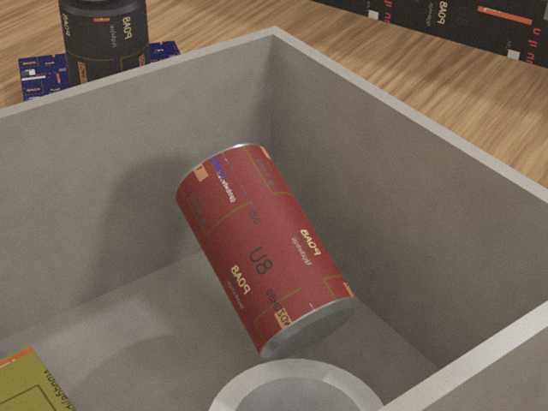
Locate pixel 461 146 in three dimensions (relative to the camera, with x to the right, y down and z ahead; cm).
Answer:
(10.6, -3.3, 44.8)

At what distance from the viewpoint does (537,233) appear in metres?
0.42

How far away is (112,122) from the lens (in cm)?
51.0

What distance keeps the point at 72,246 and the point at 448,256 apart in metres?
0.25

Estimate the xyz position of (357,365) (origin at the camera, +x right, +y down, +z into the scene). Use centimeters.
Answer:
(5.6, 10.8, 53.8)

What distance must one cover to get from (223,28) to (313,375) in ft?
1.89

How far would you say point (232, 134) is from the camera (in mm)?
581

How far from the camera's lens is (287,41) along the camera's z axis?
54.7 cm

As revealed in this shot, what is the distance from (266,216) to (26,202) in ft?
0.51

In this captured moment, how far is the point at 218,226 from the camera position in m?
0.47

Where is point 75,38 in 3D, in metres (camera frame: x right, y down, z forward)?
(-0.168, -0.141, 0.676)

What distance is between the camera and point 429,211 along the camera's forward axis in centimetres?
48.7

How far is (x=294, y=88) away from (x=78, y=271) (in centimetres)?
19.8

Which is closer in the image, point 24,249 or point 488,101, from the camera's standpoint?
point 24,249

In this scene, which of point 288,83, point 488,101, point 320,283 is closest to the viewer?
point 320,283

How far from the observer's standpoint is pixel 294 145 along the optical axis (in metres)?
0.58

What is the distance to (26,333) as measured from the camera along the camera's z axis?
553 millimetres

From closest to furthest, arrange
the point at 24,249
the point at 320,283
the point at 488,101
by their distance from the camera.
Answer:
the point at 320,283
the point at 24,249
the point at 488,101

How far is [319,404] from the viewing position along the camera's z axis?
47.8 cm

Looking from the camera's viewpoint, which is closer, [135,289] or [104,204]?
[104,204]

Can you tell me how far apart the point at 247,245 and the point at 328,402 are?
10.6cm

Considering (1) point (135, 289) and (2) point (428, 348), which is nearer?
(2) point (428, 348)

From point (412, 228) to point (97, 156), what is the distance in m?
0.21
